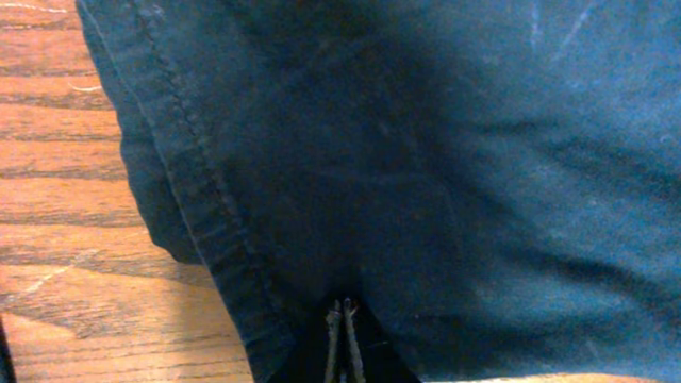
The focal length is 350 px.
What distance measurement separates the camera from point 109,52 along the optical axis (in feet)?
0.29

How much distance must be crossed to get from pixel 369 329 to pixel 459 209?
47 millimetres

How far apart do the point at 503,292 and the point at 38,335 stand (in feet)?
0.44

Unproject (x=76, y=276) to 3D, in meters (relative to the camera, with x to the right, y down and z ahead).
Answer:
(-0.074, 0.023, 0.094)

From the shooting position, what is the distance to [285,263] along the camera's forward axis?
0.319 feet

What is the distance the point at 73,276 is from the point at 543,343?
5.44 inches

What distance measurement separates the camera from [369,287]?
0.10 meters

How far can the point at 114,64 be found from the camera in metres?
0.09

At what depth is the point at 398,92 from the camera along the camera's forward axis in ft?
0.32

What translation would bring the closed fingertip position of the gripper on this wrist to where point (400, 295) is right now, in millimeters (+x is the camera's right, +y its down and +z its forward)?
(18, -4, 6)

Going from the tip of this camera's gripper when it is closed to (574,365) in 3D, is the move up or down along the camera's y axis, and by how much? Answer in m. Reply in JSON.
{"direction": "down", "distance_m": 0.020}

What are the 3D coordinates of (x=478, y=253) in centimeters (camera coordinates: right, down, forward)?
(4.0, 1.8, 10.3)

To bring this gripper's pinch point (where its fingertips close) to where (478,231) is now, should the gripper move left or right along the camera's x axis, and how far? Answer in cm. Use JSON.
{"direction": "right", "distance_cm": 4.1}

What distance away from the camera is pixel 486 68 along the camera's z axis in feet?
0.33

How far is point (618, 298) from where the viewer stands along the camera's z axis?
0.11m

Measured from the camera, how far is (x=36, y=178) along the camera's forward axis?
9.3 cm

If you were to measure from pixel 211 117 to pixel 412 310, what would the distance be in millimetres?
79

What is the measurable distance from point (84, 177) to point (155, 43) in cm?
4.1

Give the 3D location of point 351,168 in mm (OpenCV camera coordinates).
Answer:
(2, -7, 99)

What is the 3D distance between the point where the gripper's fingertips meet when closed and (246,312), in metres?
0.03

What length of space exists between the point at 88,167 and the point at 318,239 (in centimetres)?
6.6

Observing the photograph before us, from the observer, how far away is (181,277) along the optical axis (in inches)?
3.76
